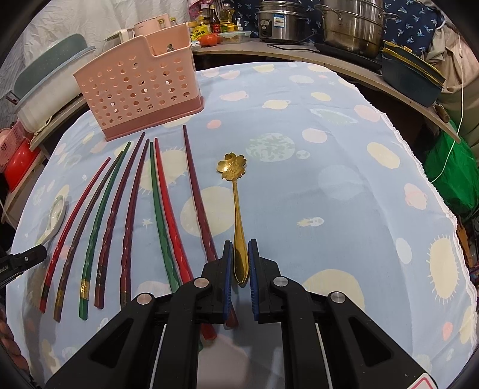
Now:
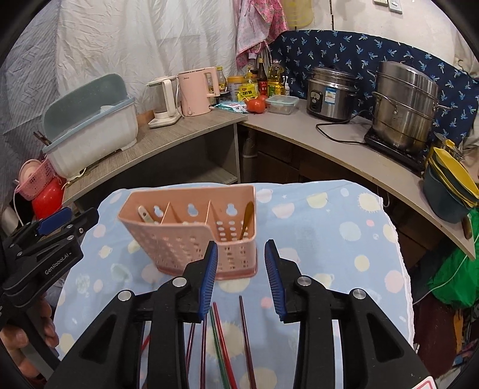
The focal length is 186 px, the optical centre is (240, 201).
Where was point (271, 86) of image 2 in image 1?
[223, 26]
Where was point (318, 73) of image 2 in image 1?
[266, 5]
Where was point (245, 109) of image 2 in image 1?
[198, 45]
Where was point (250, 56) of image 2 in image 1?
[202, 6]
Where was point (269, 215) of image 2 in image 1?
[216, 79]
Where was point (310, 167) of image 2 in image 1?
hidden
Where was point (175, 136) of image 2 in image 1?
hidden
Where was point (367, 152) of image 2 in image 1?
[321, 56]
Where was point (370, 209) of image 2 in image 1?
[322, 71]
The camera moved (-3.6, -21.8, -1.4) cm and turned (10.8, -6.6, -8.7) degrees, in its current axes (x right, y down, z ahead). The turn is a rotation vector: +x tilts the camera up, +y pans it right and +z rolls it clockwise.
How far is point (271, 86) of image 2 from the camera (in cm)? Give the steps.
Match in image 1: (223, 26)
Lens distortion: too large to triangulate
Depth by eye ≈ 93.8 cm
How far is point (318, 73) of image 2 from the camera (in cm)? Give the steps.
Match in image 1: (266, 5)
Lens distortion: too large to triangulate
Depth by eye ≈ 65.8 cm
